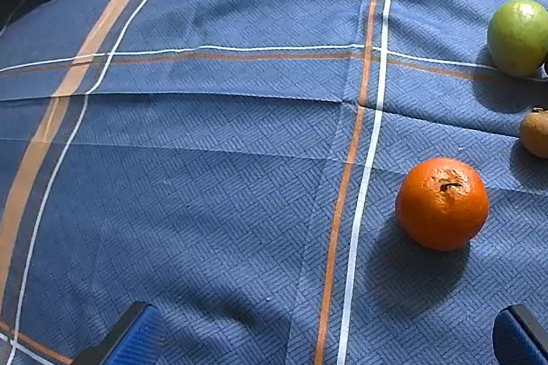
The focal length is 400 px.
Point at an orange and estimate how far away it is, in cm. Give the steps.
Location: (442, 198)
Edge pixels: (409, 236), (474, 171)
Apparent size = √((474 - 409)² + (236 - 171)²) = 92 px
True size ≈ 3.9 cm
Depth = focal length · true size / apparent size = 400 · 3.9 / 92 = 17.0 cm
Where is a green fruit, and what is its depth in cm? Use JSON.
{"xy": [521, 26], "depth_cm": 18.6}
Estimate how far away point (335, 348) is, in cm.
16.3
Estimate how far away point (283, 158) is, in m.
0.206
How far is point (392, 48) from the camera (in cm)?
22.9
